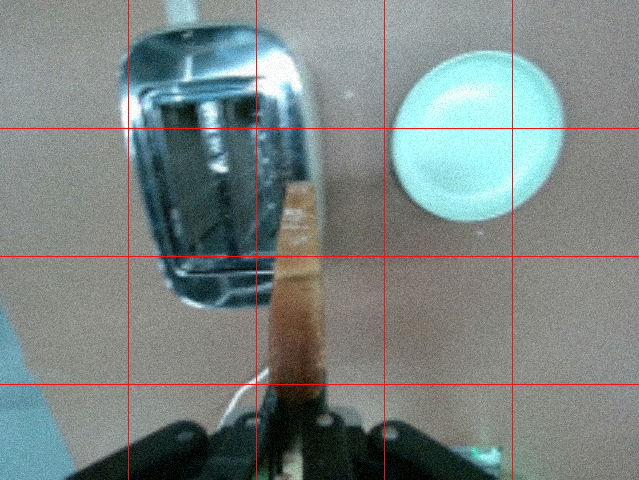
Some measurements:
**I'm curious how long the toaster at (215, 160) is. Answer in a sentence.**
It's about 240 mm long.

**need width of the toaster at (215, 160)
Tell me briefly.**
149 mm, roughly.

